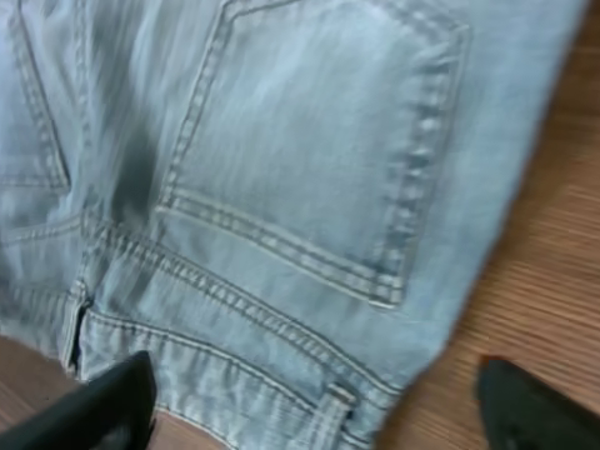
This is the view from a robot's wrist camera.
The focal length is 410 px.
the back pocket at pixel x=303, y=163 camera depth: 19.9 centimeters.
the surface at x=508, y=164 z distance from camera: 15.9 centimeters.
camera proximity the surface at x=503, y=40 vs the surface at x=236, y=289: The surface at x=503, y=40.
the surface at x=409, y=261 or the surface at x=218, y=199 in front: The surface at x=409, y=261.
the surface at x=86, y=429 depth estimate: 6.9 centimeters.
